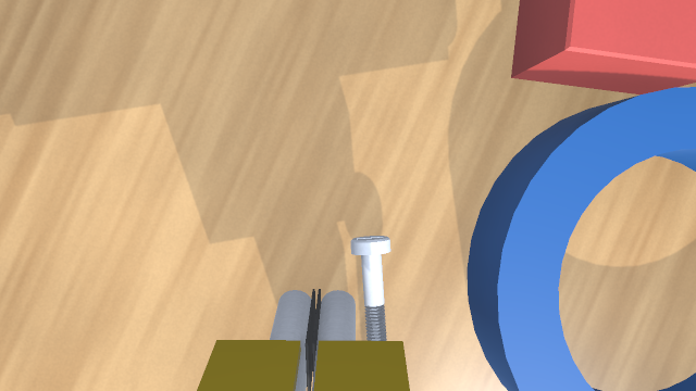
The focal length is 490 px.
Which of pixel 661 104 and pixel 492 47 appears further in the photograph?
pixel 492 47

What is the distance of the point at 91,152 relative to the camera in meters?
0.141

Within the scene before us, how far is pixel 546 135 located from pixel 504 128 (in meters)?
0.013

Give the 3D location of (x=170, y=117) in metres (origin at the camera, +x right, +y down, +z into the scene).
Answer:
(-0.051, -0.022, 0.142)

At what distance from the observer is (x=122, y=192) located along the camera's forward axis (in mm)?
142

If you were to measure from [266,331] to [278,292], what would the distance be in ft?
0.040

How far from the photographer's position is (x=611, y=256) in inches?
6.09

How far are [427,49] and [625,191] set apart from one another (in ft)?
0.250

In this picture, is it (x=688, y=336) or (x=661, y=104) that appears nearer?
(x=661, y=104)

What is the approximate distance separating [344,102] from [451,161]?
0.121ft

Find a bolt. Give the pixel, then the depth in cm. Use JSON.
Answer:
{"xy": [373, 281], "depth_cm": 14.0}

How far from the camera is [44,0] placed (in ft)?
0.454

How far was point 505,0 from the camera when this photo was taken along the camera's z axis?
0.150 metres

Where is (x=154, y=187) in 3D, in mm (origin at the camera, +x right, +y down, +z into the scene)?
(-55, -2, 142)

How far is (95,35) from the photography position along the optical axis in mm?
140

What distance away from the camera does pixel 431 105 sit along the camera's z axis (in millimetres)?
149

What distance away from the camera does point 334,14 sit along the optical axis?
0.146 m
